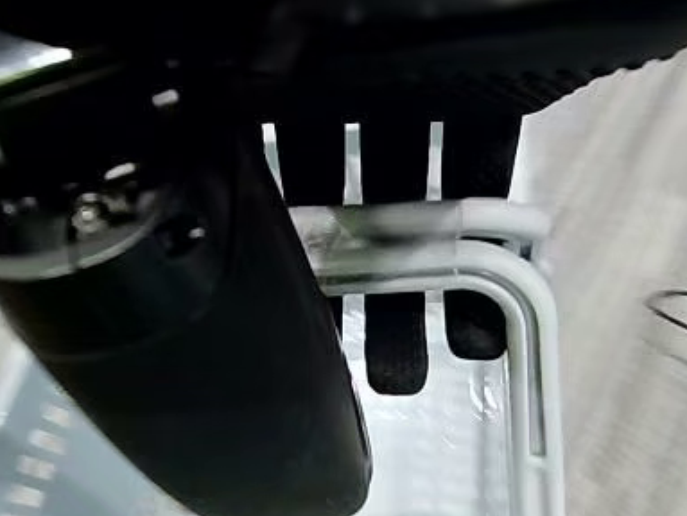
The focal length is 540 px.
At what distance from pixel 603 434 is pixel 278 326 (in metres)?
0.672

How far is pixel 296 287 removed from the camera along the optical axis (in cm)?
7.2

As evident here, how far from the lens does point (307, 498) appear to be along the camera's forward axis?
3.58 inches

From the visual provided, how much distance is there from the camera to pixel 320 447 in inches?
3.35

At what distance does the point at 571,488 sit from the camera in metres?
0.591

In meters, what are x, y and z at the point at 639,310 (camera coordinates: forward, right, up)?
(0.728, 0.405, -0.073)

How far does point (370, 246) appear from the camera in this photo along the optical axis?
94 millimetres

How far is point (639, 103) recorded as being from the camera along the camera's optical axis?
3.247 ft

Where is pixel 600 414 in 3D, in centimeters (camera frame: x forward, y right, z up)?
(64.1, 31.2, -19.1)

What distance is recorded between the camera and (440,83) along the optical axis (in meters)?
0.064

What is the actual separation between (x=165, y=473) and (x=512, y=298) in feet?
0.227

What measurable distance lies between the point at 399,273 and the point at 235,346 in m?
0.038

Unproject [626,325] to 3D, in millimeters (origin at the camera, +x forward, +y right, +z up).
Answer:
(716, 381, -91)

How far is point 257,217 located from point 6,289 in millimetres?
27

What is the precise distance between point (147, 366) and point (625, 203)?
0.920m

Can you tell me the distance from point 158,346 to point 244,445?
0.024 m

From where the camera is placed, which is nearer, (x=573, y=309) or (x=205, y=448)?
(x=205, y=448)

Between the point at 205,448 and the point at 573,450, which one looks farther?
the point at 573,450

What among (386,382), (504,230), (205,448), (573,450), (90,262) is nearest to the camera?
(90,262)

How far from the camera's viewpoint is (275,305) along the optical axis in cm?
6.8

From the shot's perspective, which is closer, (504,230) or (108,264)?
(108,264)

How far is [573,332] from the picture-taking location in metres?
0.714

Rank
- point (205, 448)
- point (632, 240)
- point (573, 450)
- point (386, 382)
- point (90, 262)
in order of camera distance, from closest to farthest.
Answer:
point (90, 262), point (205, 448), point (386, 382), point (573, 450), point (632, 240)
